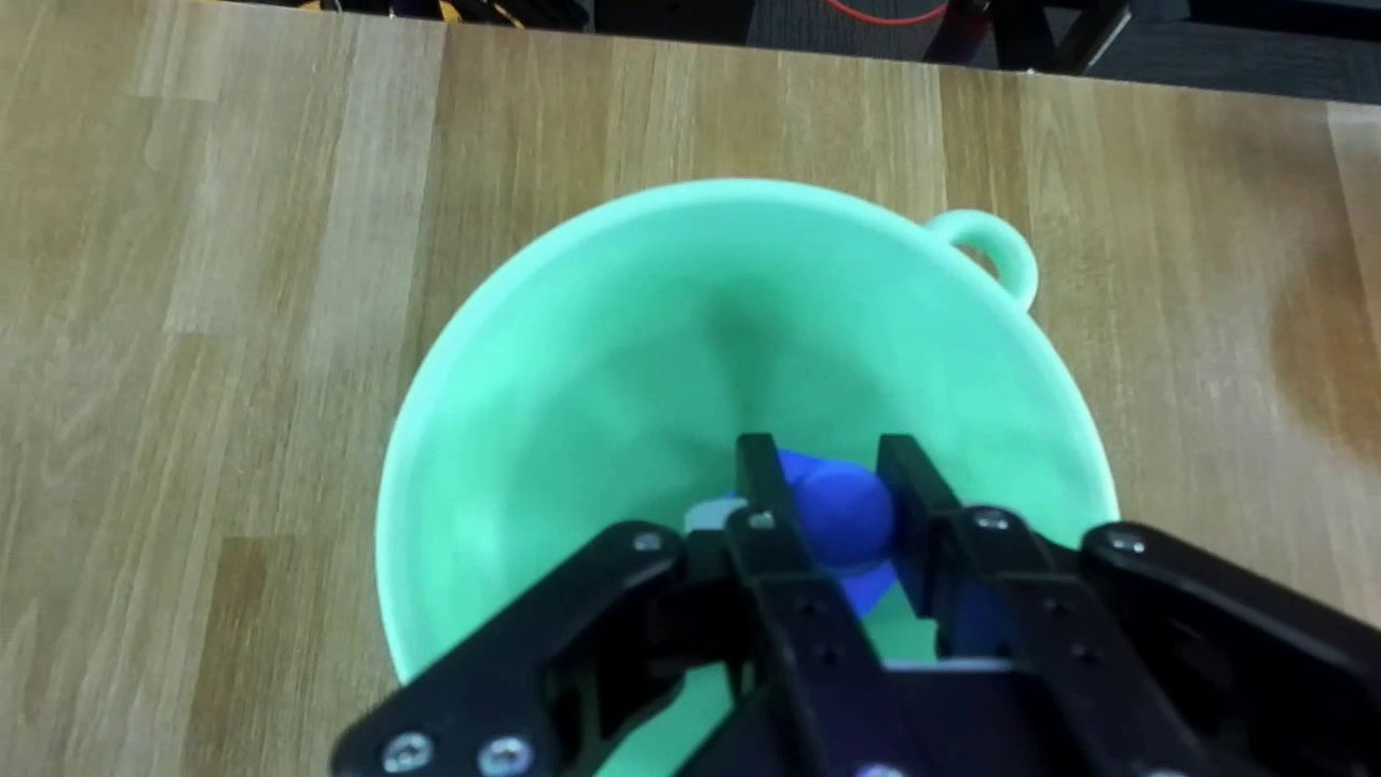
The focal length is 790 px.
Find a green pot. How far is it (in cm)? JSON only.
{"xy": [726, 309], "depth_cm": 22.4}
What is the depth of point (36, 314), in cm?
21.8
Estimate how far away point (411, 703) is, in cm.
8.7
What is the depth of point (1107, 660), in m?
0.089
